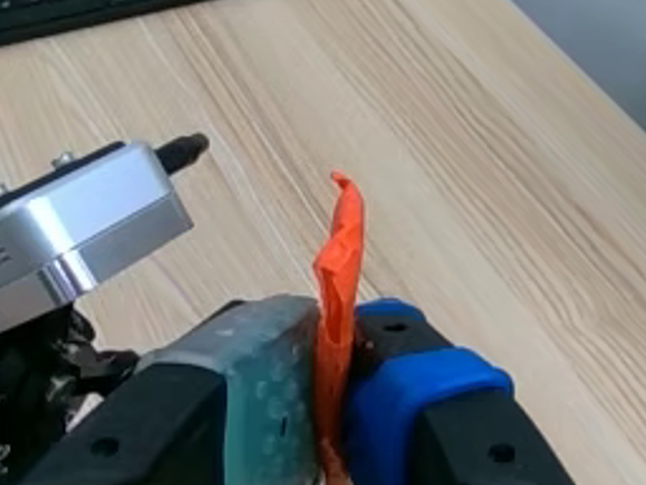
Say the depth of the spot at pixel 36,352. Roughly 11.6in.
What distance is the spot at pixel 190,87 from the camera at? Roughly 26.3in.
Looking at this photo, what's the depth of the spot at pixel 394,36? Roughly 27.8in.
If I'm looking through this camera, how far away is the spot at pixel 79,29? Roughly 27.9in.
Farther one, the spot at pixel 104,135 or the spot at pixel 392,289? The spot at pixel 104,135.
